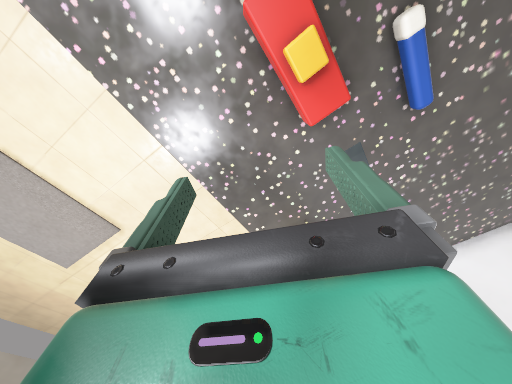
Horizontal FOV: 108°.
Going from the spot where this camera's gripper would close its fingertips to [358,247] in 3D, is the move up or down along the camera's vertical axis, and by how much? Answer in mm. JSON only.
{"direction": "down", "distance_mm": 31}

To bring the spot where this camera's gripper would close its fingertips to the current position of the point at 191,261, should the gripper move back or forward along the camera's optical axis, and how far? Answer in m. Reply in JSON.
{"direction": "back", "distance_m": 0.089}

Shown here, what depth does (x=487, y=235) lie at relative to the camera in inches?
21.54

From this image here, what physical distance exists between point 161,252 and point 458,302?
8.3 cm

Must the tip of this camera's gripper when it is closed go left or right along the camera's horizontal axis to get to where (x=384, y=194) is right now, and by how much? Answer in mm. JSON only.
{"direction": "right", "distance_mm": 59}

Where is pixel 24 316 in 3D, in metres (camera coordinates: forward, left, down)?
(2.236, 2.790, 1.501)

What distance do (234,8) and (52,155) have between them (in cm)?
165.9

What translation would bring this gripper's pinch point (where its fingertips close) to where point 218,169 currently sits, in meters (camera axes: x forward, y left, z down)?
(0.244, 0.080, -0.033)

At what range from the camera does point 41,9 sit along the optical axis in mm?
255

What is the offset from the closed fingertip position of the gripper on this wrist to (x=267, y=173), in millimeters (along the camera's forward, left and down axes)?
(256, -25, -25)

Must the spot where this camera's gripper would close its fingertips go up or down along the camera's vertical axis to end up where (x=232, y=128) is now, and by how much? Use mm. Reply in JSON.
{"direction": "up", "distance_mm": 106}

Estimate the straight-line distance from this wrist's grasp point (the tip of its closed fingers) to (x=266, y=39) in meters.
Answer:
0.21

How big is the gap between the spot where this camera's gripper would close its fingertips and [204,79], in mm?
248

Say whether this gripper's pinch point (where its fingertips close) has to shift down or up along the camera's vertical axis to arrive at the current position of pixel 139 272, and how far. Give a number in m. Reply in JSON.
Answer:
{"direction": "down", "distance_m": 0.043}

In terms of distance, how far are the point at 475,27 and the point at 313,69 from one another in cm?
28.5

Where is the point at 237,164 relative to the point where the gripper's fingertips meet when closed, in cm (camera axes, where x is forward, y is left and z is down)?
(24.0, 3.9, -4.3)

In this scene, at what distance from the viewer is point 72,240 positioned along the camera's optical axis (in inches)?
64.03

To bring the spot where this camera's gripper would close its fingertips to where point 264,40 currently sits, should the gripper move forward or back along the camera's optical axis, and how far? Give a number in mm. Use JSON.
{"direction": "forward", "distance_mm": 99}

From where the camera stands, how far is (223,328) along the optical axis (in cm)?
4.3

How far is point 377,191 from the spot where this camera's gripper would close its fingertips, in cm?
8.8
